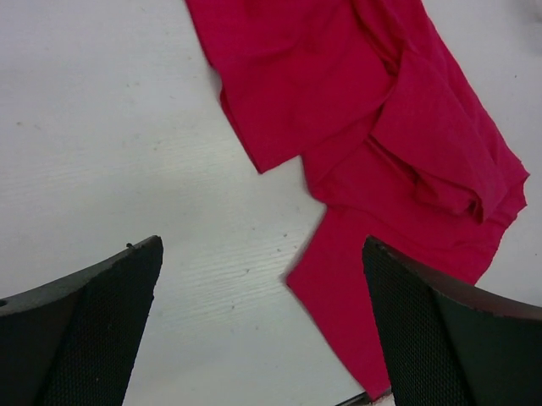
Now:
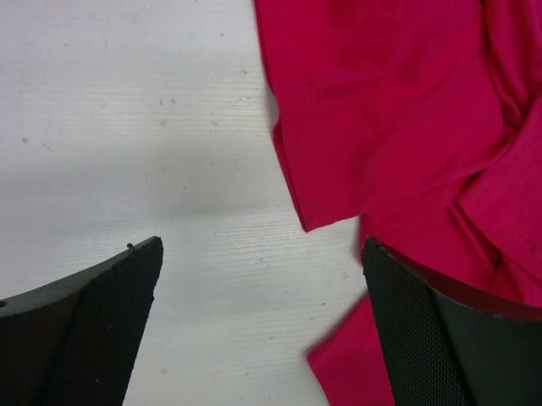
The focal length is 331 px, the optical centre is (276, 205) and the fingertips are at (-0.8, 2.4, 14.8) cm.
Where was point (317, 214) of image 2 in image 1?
[266, 159]
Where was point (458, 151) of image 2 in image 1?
[360, 96]
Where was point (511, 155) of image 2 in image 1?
[398, 94]
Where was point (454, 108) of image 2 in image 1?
[349, 66]
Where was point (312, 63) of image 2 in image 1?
[238, 46]
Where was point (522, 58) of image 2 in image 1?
[384, 27]
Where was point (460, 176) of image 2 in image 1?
[365, 113]
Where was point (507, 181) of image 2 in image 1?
[401, 114]
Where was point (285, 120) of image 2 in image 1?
[228, 88]
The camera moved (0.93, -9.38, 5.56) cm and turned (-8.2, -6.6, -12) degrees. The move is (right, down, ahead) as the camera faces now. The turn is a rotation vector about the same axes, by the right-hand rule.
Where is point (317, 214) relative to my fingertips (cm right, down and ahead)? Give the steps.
Same point in image 1: (266, 159)
Lens distortion: small
Without the rotation = (266, 159) rotated by (8.2, 6.6, 12) degrees = (320, 112)
Parallax in y = 112 - 214 = -102 px
Pixels from centre = 112 - 205 = -93 px
Depth = (focal length * move down - pixels from centre * move ahead) / parallax = (331 * (-9.38) - (-93) * 5.56) / (-102) = (-3104.78 - (-517.08)) / (-102) = -2587.7 / (-102) = 25.4 cm
Right of the camera = (x - centre x) * depth / focal length = (317 - 276) * 25.4 / 331 = 3.1 cm
Down from the camera = (y - centre y) * depth / focal length = (214 - 205) * 25.4 / 331 = 0.7 cm
From the fingertips = (right, down, depth) - fingertips = (3.1, 0.7, 25.4) - (-0.8, 2.4, 14.8) = (3.9, -1.7, 10.6) cm
Between the fingers? no
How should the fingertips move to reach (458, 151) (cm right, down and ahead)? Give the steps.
Same point in image 1: (360, 96)
Lens distortion: small
Without the rotation = (360, 96) rotated by (8.2, 6.6, 12) degrees = (437, 61)
Parallax in y = 61 - 151 = -90 px
Pixels from centre = 61 - 205 = -144 px
Depth = (focal length * move down - pixels from centre * move ahead) / parallax = (331 * (-9.38) - (-144) * 5.56) / (-90) = (-3104.78 - (-800.64)) / (-90) = -2304.14 / (-90) = 25.6 cm
Right of the camera = (x - centre x) * depth / focal length = (458 - 276) * 25.6 / 331 = 14.1 cm
Down from the camera = (y - centre y) * depth / focal length = (151 - 205) * 25.6 / 331 = -4.2 cm
From the fingertips = (right, down, depth) - fingertips = (14.1, -4.2, 25.6) - (-0.8, 2.4, 14.8) = (14.9, -6.6, 10.8) cm
Between the fingers? no
